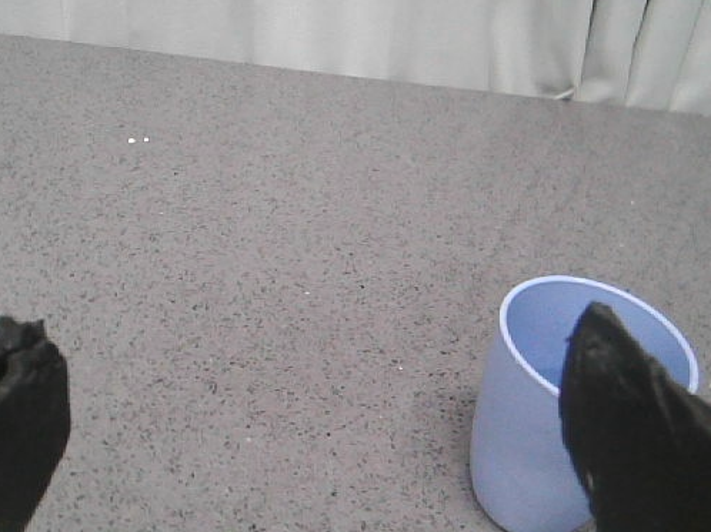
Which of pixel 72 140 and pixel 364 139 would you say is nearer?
pixel 72 140

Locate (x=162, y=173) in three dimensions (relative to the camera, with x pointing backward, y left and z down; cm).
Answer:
(-52.6, 14.7, -7.0)

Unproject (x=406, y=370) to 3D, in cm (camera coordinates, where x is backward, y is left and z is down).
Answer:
(-40.6, -2.9, 5.9)

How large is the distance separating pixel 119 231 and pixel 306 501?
0.755 feet

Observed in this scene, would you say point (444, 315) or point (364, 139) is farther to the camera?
point (364, 139)

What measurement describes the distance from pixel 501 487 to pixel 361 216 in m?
0.251

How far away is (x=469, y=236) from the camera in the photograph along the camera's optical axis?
52.1 cm

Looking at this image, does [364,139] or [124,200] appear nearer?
[124,200]

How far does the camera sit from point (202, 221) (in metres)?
0.486

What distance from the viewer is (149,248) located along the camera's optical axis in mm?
456

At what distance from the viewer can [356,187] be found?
551mm

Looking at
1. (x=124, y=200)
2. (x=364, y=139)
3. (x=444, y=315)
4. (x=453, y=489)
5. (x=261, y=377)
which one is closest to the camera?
(x=453, y=489)

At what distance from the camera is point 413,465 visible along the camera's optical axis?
35.7 cm

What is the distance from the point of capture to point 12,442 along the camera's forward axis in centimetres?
8.2

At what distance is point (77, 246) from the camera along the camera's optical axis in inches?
17.58

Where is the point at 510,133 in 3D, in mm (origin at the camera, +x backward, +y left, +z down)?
(-665, -147, -126)

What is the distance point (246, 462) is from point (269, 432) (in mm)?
21

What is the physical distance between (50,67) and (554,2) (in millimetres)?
485

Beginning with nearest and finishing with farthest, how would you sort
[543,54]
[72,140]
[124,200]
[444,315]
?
1. [444,315]
2. [124,200]
3. [72,140]
4. [543,54]

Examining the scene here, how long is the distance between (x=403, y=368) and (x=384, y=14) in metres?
0.414

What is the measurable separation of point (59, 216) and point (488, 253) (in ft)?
0.982

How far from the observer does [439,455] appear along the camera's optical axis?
1.193 ft

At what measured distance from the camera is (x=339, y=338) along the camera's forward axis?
417mm
